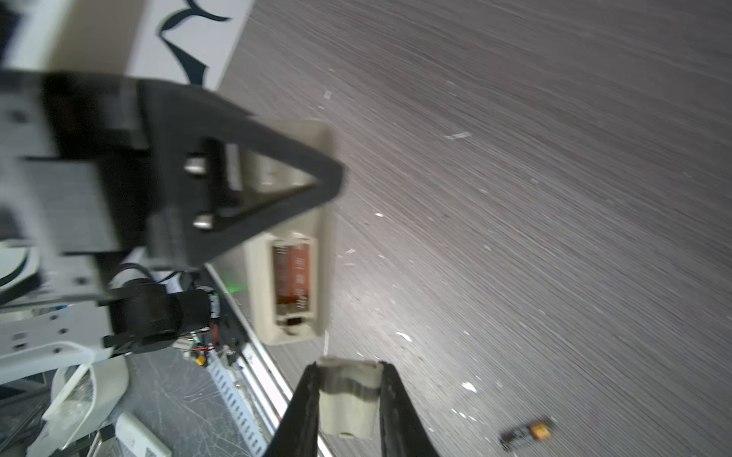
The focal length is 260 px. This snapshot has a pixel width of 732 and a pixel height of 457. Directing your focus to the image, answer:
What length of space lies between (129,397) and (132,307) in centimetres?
41.7

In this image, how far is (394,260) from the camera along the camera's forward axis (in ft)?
0.987

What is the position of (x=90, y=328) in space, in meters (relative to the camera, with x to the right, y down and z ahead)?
(-0.308, 0.108, 0.304)

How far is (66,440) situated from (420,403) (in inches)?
29.49

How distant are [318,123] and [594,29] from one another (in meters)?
0.273

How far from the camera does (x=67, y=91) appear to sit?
0.073m

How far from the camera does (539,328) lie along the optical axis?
0.759 ft

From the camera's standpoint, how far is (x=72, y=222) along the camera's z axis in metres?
0.074

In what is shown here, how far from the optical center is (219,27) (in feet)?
1.565

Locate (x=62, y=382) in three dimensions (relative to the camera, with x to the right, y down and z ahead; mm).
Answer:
(-655, 321, 582)

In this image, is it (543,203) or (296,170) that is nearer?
(296,170)

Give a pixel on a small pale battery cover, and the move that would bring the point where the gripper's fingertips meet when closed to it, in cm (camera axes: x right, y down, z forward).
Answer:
(346, 399), offset (0.0, 1.2, 0.7)

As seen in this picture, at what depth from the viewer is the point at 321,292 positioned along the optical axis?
0.158 metres

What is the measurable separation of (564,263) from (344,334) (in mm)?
242

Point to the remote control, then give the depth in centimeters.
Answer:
[257,300], 15.2 centimeters

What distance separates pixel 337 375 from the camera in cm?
9.6

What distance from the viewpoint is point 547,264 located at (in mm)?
231

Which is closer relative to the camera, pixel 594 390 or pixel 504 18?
pixel 594 390

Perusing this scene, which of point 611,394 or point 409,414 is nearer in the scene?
point 409,414
